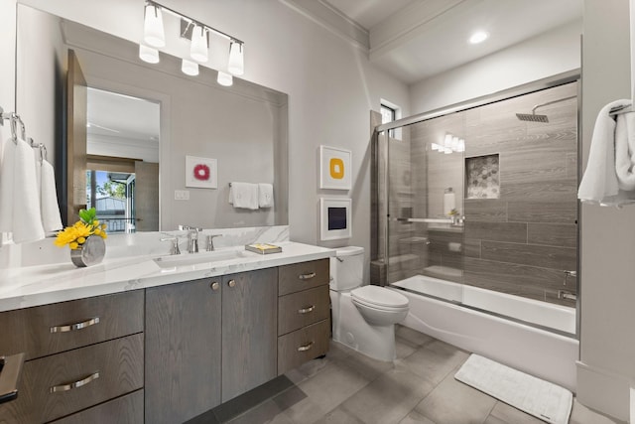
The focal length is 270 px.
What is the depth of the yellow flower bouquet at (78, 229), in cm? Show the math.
Edge pixels: (54, 243), (105, 224)
Physical size: about 24.9 cm
Apparent size = sqrt((105 - 54)^2 + (243 - 224)^2) = 54 px
Distance from the camera = focal length * physical size / apparent size = 270 * 24.9 / 54 = 124.5 cm
